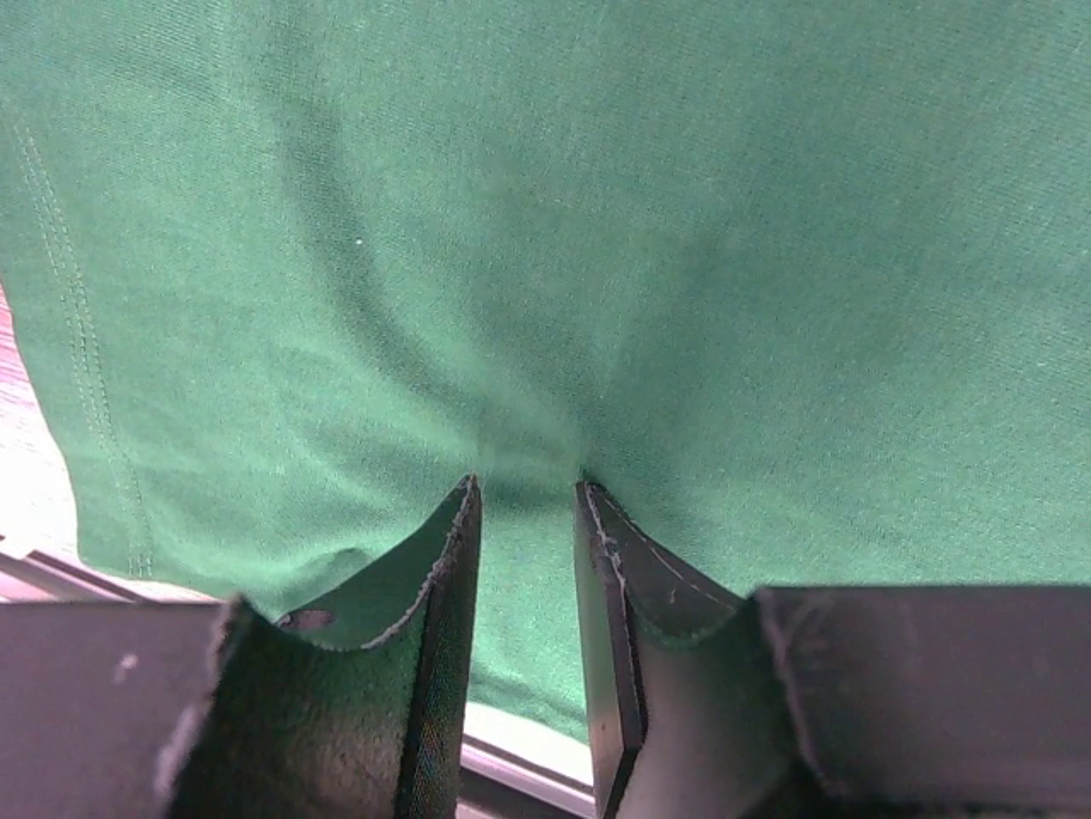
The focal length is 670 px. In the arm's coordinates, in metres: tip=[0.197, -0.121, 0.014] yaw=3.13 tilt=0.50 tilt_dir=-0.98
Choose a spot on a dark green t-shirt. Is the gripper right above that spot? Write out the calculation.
Dark green t-shirt: at (563, 224)
Spot straight below the gripper: (536, 487)
Offset right in the picture ≈ 0.006 m
Offset up in the picture ≈ 0.060 m
Picture right, in the arm's axes = (cos(yaw), sin(yaw)) = (cos(3.13), sin(3.13)) = (-1.000, 0.012)
Picture up, in the arm's axes = (-sin(yaw), cos(yaw)) = (-0.012, -1.000)
Move = offset right · picture right + offset up · picture up = 0.006 · (-1.000, 0.012) + 0.060 · (-0.012, -1.000) = (-0.007, -0.060) m
New position = tip + move = (0.197, -0.121) + (-0.007, -0.060) = (0.190, -0.181) m
Distance to move = √((-0.007)² + (-0.060)²) = 0.060 m
Lined up (within 0.02 m)? 0.060 ≥ 0.02, so no
